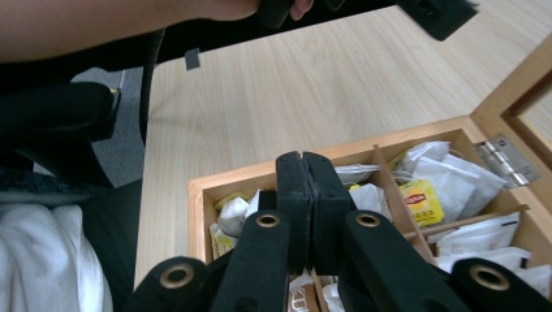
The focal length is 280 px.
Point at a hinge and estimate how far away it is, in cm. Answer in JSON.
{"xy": [507, 163], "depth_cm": 19.5}
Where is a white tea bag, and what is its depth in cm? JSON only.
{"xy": [490, 183], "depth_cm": 19.2}
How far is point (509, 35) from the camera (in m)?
0.38
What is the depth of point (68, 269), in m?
0.29
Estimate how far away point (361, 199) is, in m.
0.20
